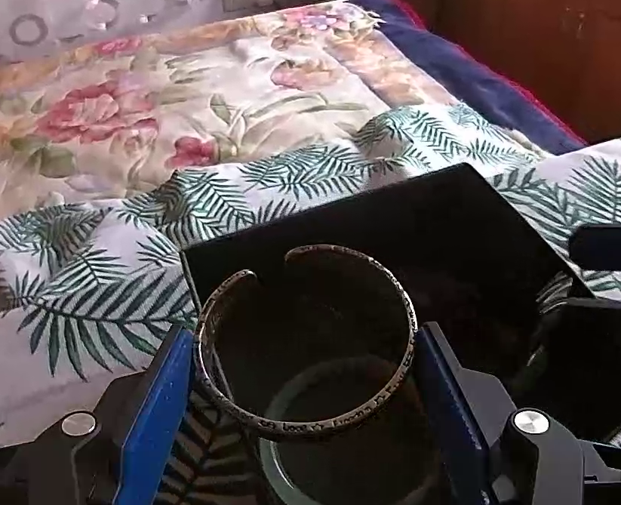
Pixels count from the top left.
palm-leaf cloth (x, y): (x=66, y=276)
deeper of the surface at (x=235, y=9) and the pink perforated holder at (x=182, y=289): No pink perforated holder visible
